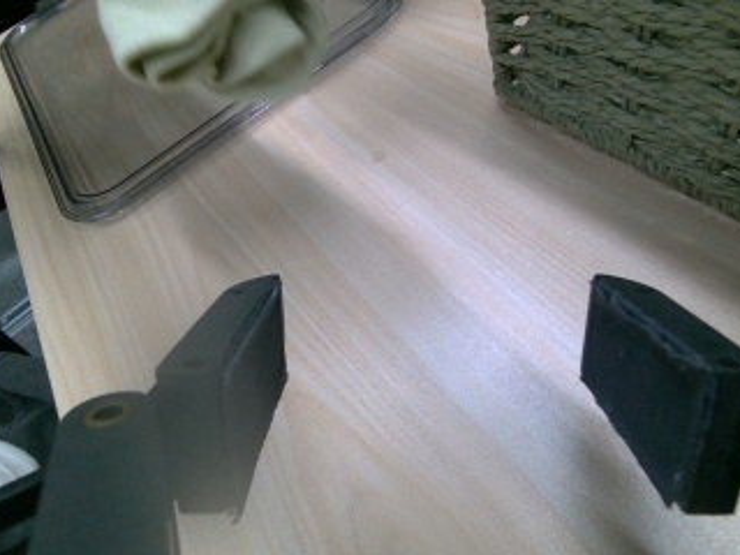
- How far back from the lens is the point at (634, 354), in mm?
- That's 77mm.
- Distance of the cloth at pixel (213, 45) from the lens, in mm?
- Maybe 151mm.
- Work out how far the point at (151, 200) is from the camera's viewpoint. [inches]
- Roughly 9.2in.
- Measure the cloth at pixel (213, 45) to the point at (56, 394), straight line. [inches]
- I'd say 5.3in.
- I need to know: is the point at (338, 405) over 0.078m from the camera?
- Yep
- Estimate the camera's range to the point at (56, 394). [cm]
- I'd say 18.5cm.
